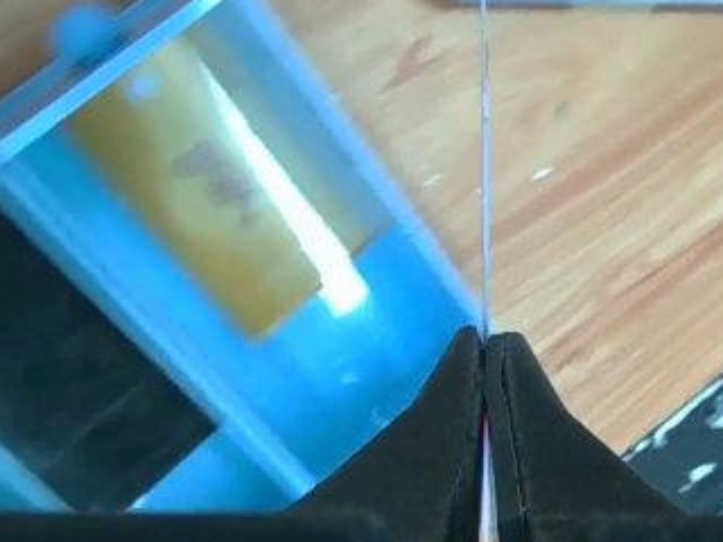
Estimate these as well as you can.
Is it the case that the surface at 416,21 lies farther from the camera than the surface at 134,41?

Yes.

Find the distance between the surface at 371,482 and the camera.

0.086 m.

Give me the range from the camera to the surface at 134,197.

0.320 m.

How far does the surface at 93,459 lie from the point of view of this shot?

0.329 m.

